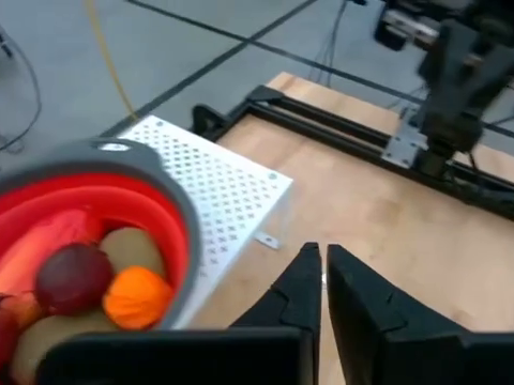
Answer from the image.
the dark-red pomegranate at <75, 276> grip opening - 42 mm
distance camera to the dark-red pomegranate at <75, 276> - 223 mm
